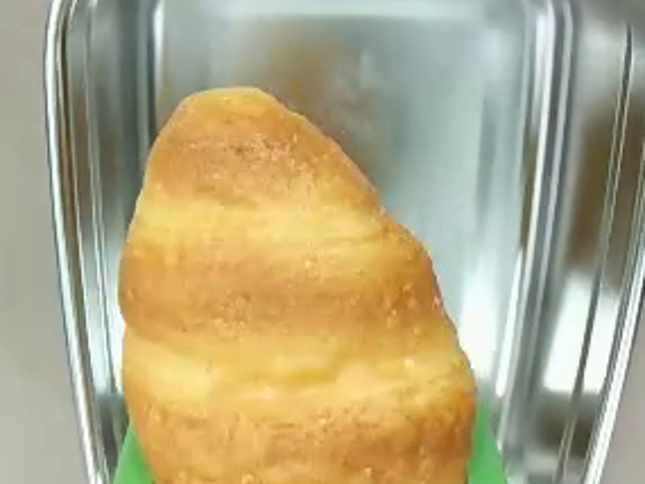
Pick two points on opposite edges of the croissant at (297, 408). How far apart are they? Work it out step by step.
Actual span: about 5.0 cm
Edge pixels: (135, 442), (472, 373)
Apparent span = sqrt((472 - 135)^2 + (442 - 373)^2) = 344 px
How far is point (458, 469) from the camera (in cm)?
11.3
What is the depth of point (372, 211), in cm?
11.4
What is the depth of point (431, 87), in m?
0.212
